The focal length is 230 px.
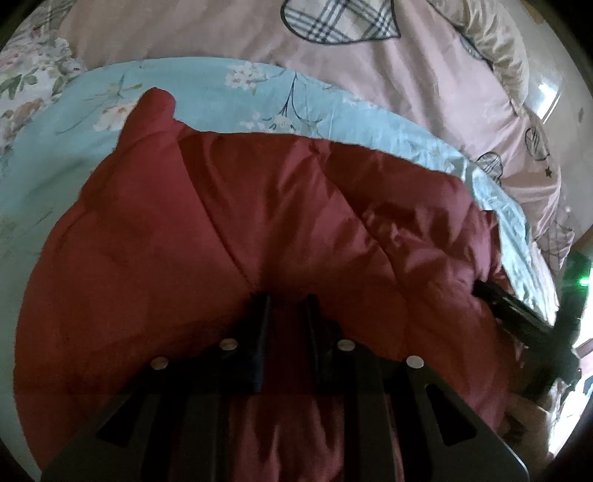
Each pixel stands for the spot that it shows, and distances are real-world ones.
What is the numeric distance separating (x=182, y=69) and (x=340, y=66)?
0.251 m

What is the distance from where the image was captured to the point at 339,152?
0.151 metres

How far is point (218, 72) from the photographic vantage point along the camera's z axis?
0.255m

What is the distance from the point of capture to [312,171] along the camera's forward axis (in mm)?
131

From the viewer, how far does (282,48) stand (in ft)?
0.851

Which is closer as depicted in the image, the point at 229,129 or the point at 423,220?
the point at 423,220

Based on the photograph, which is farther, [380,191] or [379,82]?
[379,82]

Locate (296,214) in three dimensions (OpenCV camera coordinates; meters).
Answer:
(0.005, -0.015, 0.119)

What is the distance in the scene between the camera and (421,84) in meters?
0.295

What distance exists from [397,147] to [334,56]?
0.613ft

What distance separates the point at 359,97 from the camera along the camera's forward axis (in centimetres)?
34.0

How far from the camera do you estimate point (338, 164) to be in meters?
0.146

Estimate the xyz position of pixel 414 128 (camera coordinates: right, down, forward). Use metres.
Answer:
(0.257, -0.228, 0.365)

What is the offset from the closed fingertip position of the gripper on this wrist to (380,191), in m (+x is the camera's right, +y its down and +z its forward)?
(0.063, -0.069, 0.009)

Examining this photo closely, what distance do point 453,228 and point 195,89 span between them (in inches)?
13.16

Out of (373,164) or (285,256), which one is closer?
(285,256)

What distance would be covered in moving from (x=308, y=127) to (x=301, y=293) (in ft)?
0.830

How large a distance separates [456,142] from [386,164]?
458mm

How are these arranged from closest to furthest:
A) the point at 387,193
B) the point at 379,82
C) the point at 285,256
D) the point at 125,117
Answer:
the point at 285,256 → the point at 387,193 → the point at 125,117 → the point at 379,82

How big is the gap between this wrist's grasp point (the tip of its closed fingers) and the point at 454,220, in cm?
14.8

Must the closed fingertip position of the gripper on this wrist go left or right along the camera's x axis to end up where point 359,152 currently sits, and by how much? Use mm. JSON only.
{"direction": "right", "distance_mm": 54}

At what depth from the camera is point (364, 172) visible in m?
0.143

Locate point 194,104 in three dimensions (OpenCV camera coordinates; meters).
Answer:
(-0.118, -0.178, 0.238)

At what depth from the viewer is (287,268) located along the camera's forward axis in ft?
0.386

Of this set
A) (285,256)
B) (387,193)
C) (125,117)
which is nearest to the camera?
(285,256)

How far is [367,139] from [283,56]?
0.627ft

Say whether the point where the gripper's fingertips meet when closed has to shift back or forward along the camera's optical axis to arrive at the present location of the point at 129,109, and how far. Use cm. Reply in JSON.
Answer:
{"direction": "forward", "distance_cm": 7.6}
